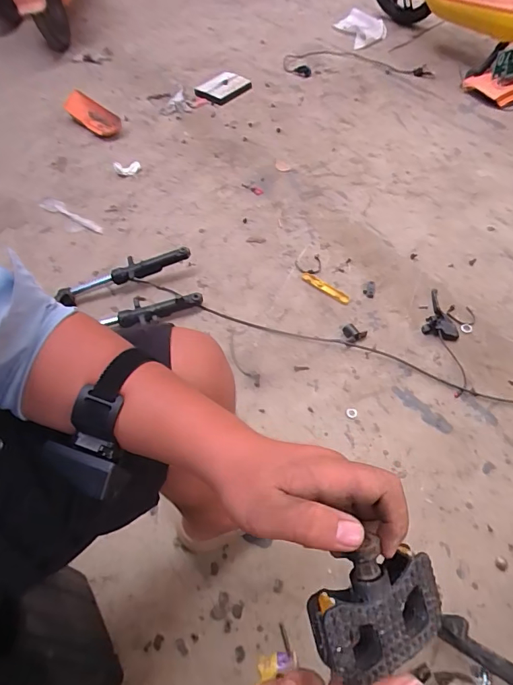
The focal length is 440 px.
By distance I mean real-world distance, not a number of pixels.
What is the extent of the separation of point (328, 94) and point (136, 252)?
1.122m

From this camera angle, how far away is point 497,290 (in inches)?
46.69

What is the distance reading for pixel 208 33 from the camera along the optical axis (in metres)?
1.942

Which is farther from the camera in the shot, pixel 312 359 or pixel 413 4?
pixel 413 4

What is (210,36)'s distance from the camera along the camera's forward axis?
1.927 m

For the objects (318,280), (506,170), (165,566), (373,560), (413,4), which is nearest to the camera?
(373,560)

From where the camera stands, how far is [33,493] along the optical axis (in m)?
0.413

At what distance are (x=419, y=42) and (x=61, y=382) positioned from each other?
8.361 ft

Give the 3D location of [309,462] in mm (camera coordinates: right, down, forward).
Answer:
(34, 77, 283)

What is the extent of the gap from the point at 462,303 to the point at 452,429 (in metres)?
0.373

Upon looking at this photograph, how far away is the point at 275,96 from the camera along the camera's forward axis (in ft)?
5.712

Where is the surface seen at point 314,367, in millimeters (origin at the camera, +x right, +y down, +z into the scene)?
(140, 61, 1067)

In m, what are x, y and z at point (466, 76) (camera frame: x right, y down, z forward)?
(0.867, -1.094, 1.811)

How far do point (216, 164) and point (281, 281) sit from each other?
580mm

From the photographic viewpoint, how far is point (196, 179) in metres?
1.504

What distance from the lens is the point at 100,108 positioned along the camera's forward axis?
1621mm

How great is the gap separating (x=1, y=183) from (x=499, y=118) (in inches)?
73.18

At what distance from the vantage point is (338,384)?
3.434 ft

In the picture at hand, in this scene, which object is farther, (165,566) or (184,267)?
(184,267)

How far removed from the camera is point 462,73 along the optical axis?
186.3 centimetres

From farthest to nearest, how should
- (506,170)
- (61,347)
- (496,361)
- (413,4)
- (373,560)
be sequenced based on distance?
(413,4), (506,170), (496,361), (61,347), (373,560)

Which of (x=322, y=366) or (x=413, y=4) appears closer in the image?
(x=322, y=366)

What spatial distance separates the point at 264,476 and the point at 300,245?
1.101 meters
